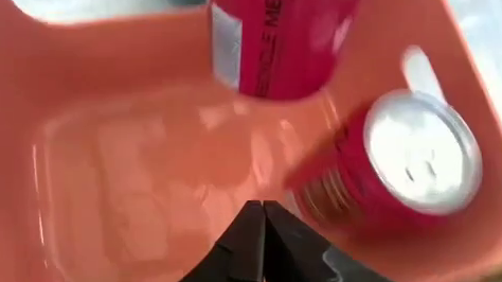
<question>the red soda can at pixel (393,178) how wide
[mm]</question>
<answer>roughly 60 mm</answer>
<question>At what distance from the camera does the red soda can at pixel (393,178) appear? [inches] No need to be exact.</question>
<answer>roughly 6 in</answer>
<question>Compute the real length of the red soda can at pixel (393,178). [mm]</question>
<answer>roughly 101 mm</answer>
